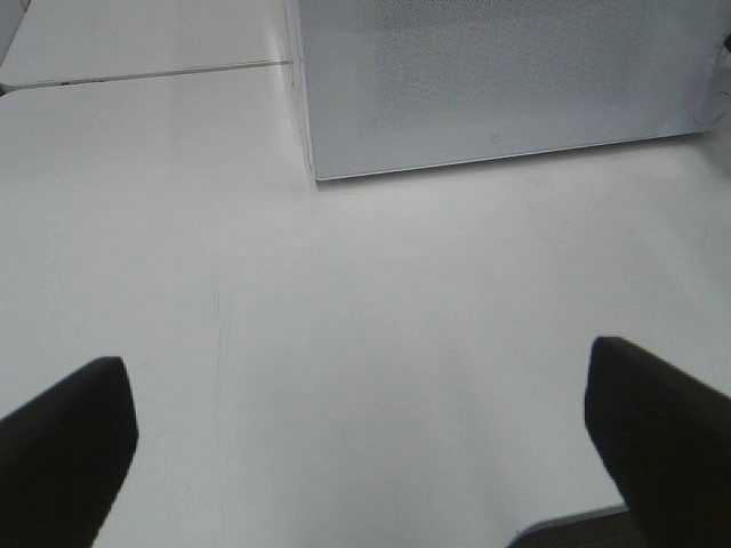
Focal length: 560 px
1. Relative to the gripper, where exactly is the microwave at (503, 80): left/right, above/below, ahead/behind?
Right 12.5 cm, then up 3.5 cm, then forward 40.1 cm
